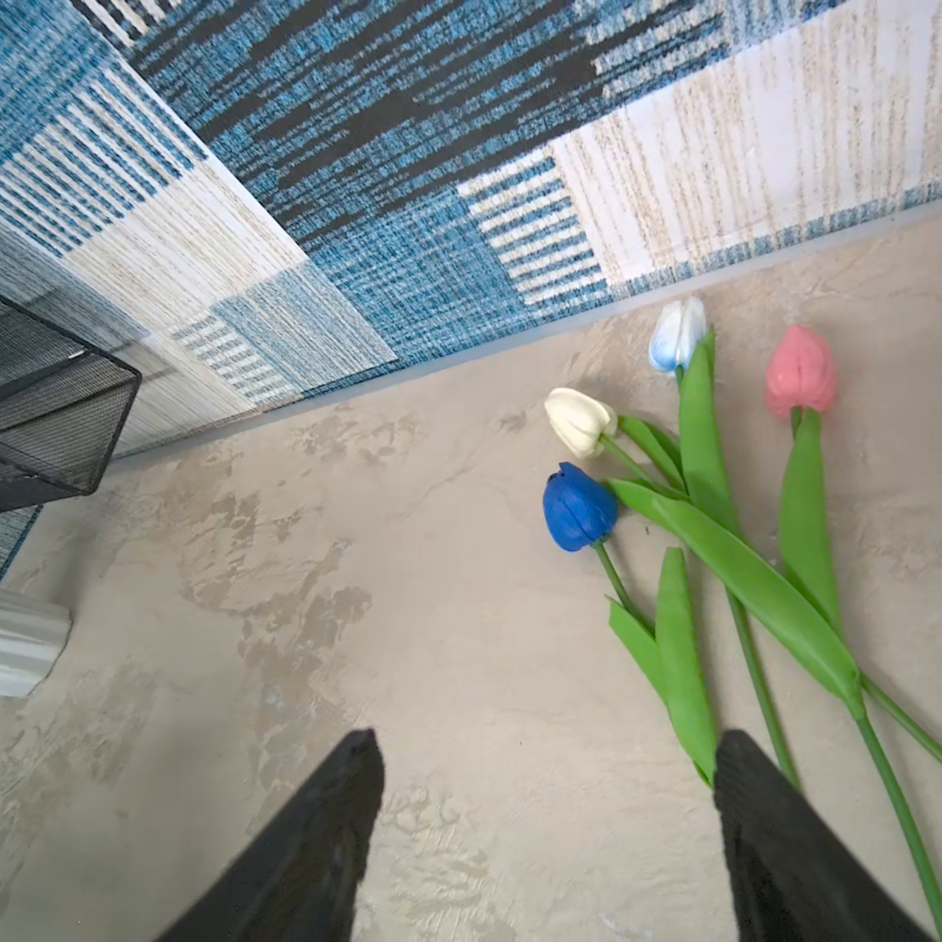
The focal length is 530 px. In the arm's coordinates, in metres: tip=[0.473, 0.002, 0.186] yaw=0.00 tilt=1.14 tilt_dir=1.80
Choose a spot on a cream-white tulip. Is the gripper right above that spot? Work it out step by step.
Cream-white tulip: at (582, 420)
Going straight down, the gripper lands at: (723, 823)
Error right in the image ≈ -0.034 m
Error up in the image ≈ 0.181 m
Image right, in the arm's axes = (cos(yaw), sin(yaw)) = (cos(0.00), sin(0.00)) = (1.000, 0.000)
Image up, in the arm's axes = (-sin(yaw), cos(yaw)) = (0.000, 1.000)
Move = error right × image right + error up × image up = -0.034 × (1.000, 0.000) + 0.181 × (0.000, 1.000) = (-0.034, 0.181) m
New position = tip + move = (0.473, 0.002) + (-0.034, 0.181) = (0.439, 0.183) m
Distance to move = √((-0.034)² + 0.181²) = 0.184 m
Lined up (within 0.02 m)? 0.184 ≥ 0.02, so no
